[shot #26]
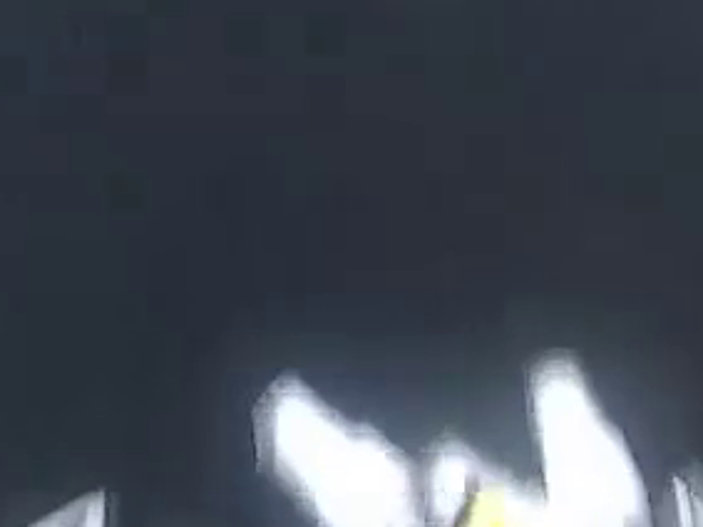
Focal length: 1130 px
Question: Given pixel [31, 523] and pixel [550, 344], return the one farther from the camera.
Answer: Seen from the camera, of pixel [31, 523] and pixel [550, 344] the further one is pixel [550, 344].

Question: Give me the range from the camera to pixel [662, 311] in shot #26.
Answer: The camera is separated from pixel [662, 311] in shot #26 by 35.5 centimeters.

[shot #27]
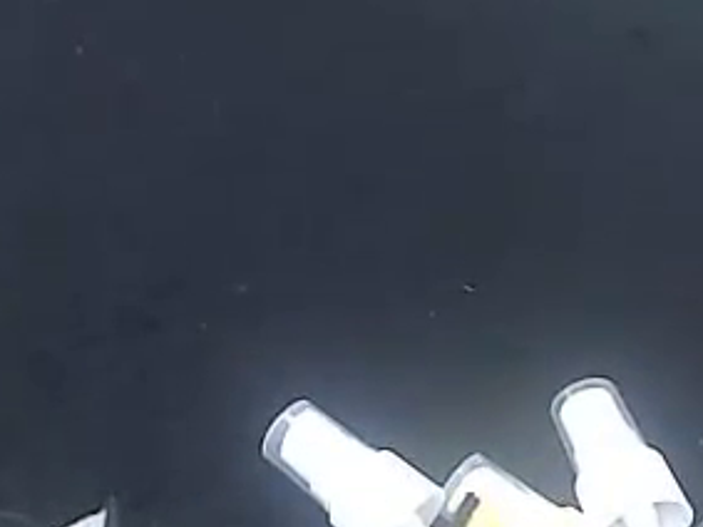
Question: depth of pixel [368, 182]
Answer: Pixel [368, 182] has a depth from the camera of 36.1 centimeters.

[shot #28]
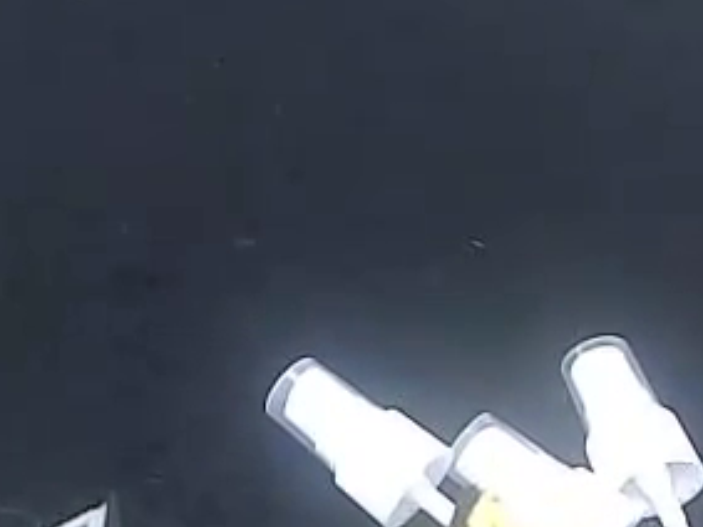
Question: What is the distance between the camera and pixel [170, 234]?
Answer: Measured from the camera, pixel [170, 234] is 31.1 centimeters away.

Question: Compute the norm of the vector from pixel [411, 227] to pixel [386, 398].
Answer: Pixel [411, 227] and pixel [386, 398] are 6.3 centimeters apart.

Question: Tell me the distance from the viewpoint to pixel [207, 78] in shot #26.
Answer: The scene depth at pixel [207, 78] in shot #26 is 38.6 centimeters.

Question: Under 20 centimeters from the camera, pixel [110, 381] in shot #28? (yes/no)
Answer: no

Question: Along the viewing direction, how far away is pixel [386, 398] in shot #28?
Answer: Seen from the camera, pixel [386, 398] in shot #28 lies at a depth of 28.7 centimeters.

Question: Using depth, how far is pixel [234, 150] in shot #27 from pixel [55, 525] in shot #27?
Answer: Straight-line distance, pixel [234, 150] in shot #27 to pixel [55, 525] in shot #27: 14.6 centimeters.

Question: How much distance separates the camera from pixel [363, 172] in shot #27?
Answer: The distance between the lens and pixel [363, 172] in shot #27 is 36.5 centimeters.

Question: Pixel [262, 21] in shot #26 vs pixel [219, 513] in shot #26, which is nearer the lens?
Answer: Looking at pixel [262, 21] in shot #26 and pixel [219, 513] in shot #26, the camera sits closer to pixel [219, 513] in shot #26.

